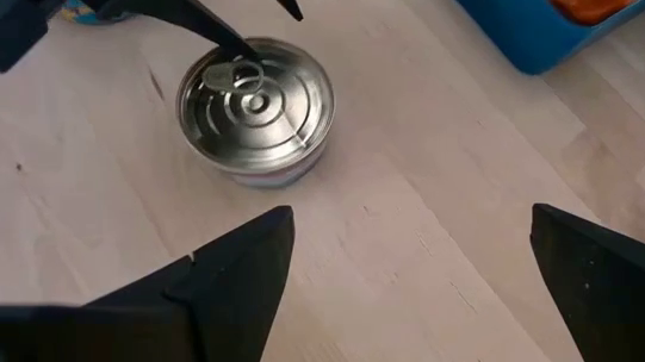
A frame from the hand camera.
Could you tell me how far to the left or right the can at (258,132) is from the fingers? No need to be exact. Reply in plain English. Lining my fingers up with the can at (258,132) takes a sideways move of 76 mm left.
